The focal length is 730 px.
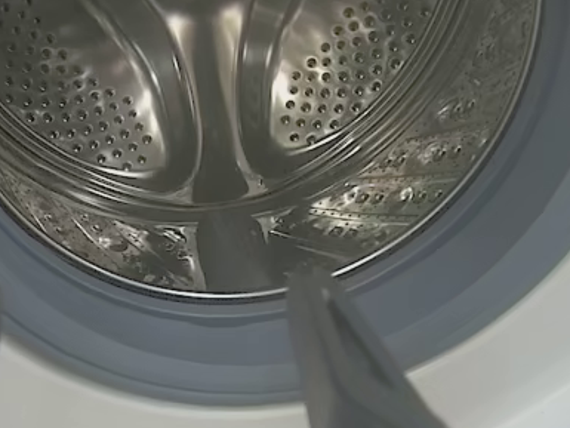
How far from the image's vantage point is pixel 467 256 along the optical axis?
1.225 ft

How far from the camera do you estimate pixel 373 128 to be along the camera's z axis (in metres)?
0.658

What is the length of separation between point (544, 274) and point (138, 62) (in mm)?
368

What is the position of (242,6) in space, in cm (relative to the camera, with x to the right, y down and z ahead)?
(-3.4, -17.1, 59.4)

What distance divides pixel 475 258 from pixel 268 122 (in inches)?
12.64

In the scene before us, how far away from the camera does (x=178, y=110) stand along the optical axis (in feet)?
2.085

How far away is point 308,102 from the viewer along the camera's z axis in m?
0.654

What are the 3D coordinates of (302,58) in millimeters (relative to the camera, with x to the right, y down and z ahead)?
(15, -134, 630)

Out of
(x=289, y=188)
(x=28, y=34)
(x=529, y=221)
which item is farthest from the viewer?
(x=289, y=188)

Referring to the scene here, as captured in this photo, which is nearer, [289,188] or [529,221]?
[529,221]

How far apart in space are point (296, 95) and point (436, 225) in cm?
28.5

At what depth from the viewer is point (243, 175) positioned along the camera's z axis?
674 mm

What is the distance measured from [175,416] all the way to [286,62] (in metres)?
0.345

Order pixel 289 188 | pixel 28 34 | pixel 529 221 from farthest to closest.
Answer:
pixel 289 188, pixel 28 34, pixel 529 221

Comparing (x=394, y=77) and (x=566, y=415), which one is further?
(x=394, y=77)

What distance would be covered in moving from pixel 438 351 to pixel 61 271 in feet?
0.636

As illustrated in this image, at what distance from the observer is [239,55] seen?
616mm

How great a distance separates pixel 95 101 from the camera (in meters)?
0.604

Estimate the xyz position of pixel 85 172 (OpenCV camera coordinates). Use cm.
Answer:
(-17.6, -3.6, 63.2)

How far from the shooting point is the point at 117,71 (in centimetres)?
59.6

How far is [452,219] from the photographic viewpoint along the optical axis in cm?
38.5

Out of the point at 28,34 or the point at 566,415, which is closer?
the point at 566,415

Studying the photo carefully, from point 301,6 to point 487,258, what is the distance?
1.036ft
